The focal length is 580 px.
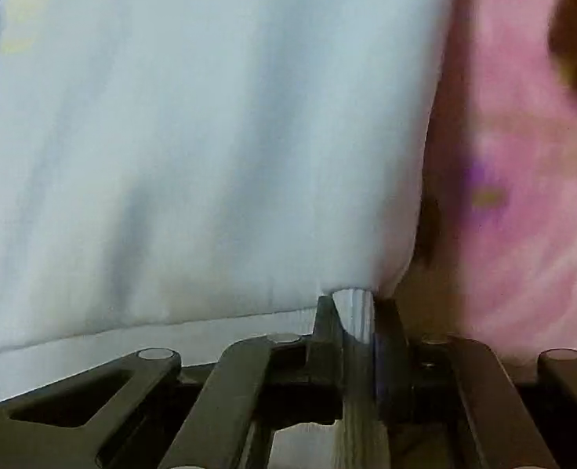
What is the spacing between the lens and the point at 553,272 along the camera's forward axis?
0.160 metres

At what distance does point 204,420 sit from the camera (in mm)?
75

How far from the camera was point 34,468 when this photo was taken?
61 mm

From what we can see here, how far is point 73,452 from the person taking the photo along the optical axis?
0.216 ft

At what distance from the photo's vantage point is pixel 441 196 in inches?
7.14

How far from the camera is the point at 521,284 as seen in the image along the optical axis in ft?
0.546

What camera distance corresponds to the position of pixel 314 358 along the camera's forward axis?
3.92 inches

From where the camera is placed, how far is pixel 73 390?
8.4 centimetres
